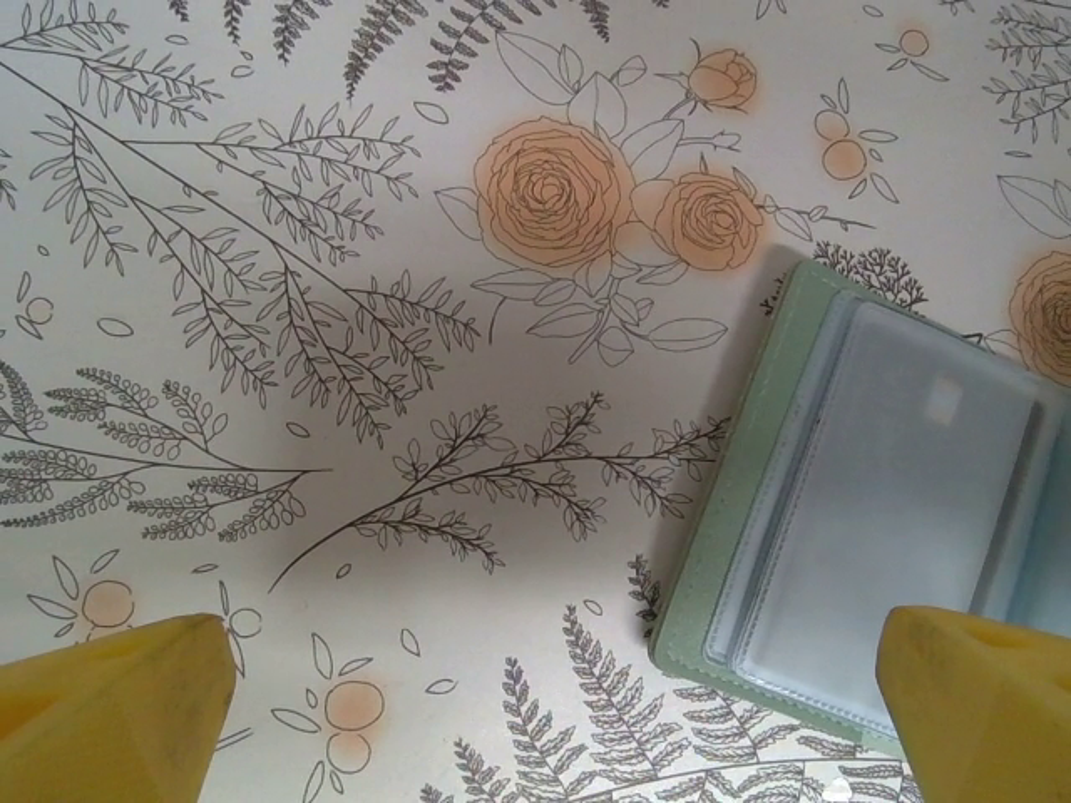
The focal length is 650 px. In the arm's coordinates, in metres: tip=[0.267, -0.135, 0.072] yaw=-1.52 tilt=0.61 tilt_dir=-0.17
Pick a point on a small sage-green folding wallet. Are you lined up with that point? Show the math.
Small sage-green folding wallet: at (894, 475)
Spot straight below the gripper: (514, 585)
Offset right in the image ≈ 0.089 m
Offset up in the image ≈ 0.024 m
Image right, in the arm's axes = (cos(yaw), sin(yaw)) = (cos(-1.52), sin(-1.52)) = (0.051, -0.999)
Image up, in the arm's axes = (-sin(yaw), cos(yaw)) = (0.999, 0.051)
Move = offset right × image right + offset up × image up = 0.089 × (0.051, -0.999) + 0.024 × (0.999, 0.051) = (0.029, -0.088) m
New position = tip + move = (0.267, -0.135) + (0.029, -0.088) = (0.296, -0.223) m
Length of the move = √(0.029² + (-0.088)²) = 0.093 m
Lined up (within 0.02 m)? 0.093 ≥ 0.02, so no
